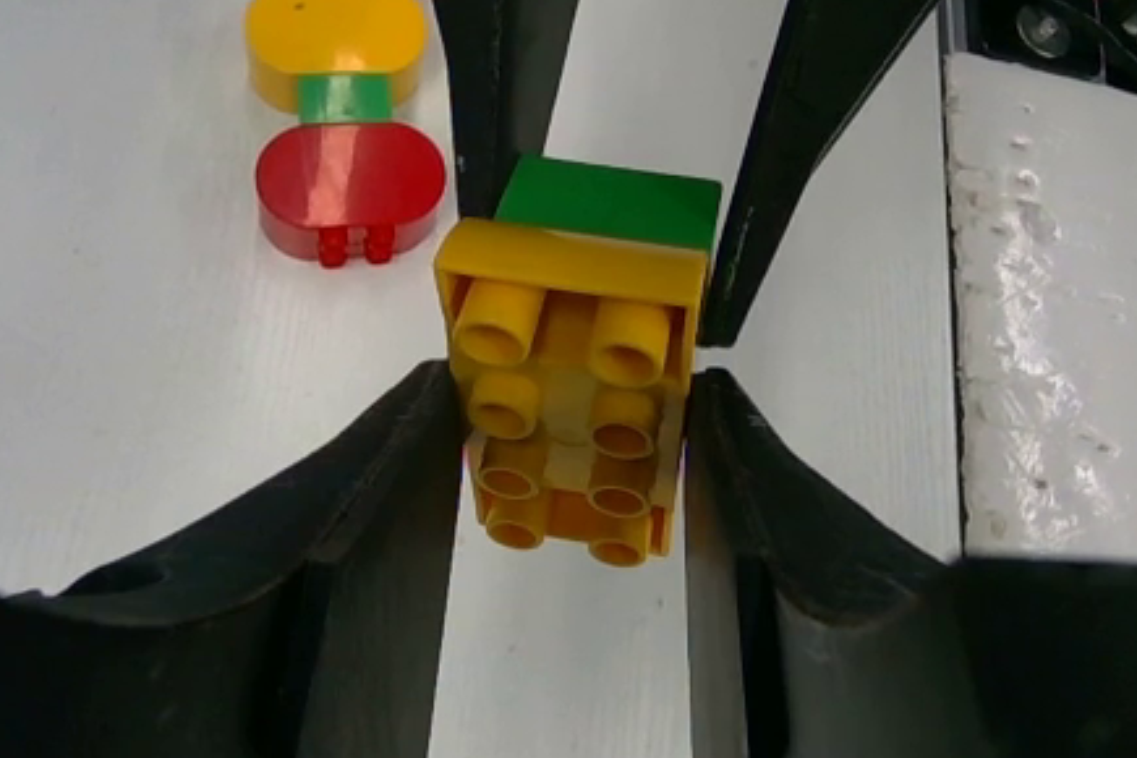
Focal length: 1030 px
> Which of these is closer to the viewer: the yellow brick located at (568, 377) or the green brick located at (607, 202)?
1: the green brick 2: the yellow brick
2
> What's the length of the vector from the green brick located at (607, 202) to the yellow brick located at (568, 377)?
1: 6.3 cm 2: 3.2 cm 3: 4.5 cm 4: 8.9 cm
2
> open gripper how much for the yellow brick located at (568, 377)?
1: 5.7 cm 2: 11.3 cm 3: 2.9 cm
3
